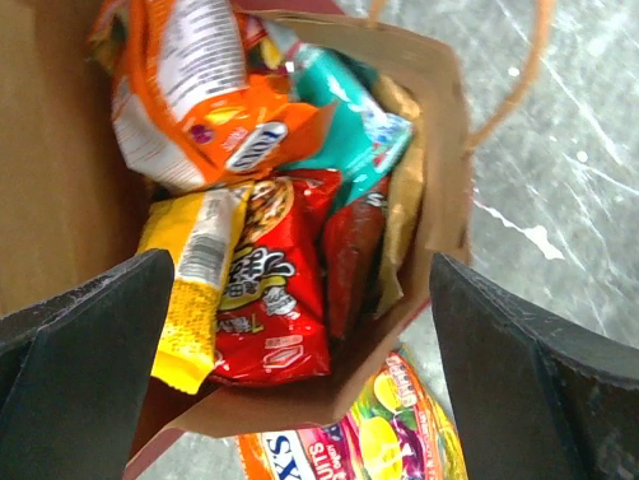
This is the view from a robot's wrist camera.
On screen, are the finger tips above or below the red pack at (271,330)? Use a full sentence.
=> In the shot, the finger tips are above the red pack at (271,330).
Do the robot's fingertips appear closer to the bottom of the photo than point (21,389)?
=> No.
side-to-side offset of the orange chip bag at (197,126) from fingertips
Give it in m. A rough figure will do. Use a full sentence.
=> Relative to the jaws, the side-to-side position of the orange chip bag at (197,126) is 0.06 m to the left.
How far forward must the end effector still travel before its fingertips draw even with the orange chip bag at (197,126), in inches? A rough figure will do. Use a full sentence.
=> The along-axis distance from the fingertips to the orange chip bag at (197,126) works out to 4 in.
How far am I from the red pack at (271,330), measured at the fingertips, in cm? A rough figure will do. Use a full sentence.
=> The distance from the fingertips to the red pack at (271,330) is 10 cm.
